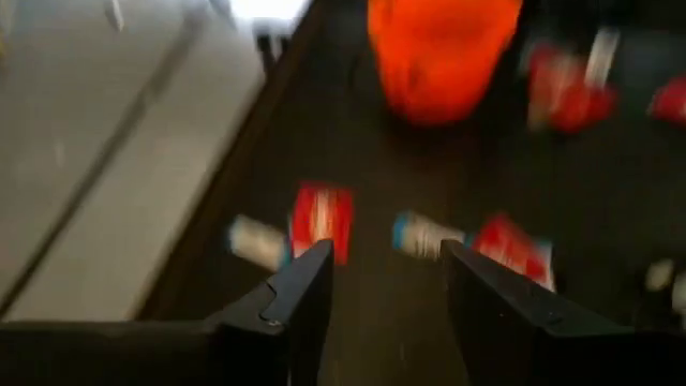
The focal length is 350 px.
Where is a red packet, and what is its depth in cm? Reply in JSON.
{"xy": [323, 212], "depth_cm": 45.8}
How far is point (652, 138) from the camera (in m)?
0.446
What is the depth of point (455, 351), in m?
0.374
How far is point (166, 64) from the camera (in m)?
1.917
